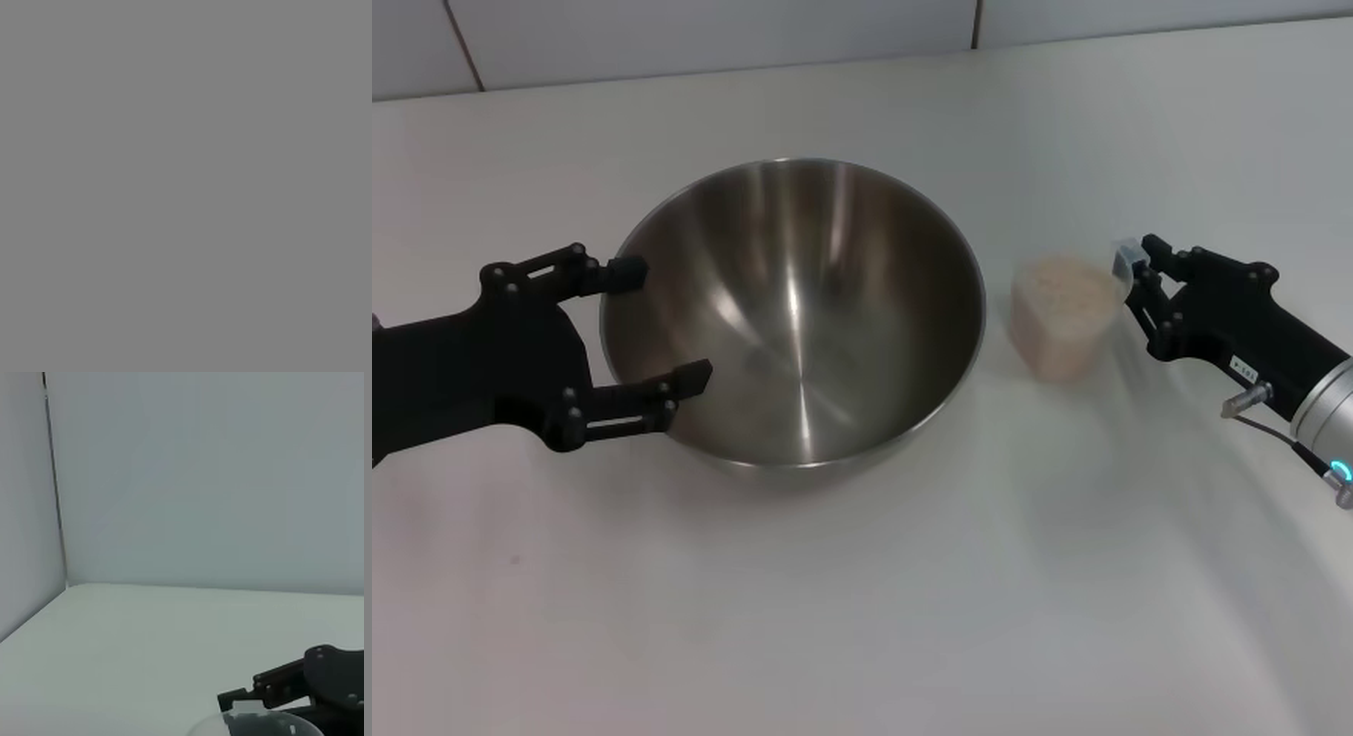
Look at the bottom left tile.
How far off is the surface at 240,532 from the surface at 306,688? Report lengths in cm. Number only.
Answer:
37.5
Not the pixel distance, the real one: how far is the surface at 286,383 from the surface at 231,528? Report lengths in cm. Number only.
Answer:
14.9
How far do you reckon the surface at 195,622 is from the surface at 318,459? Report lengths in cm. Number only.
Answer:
19.2
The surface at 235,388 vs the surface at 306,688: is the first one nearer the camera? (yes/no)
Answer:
no
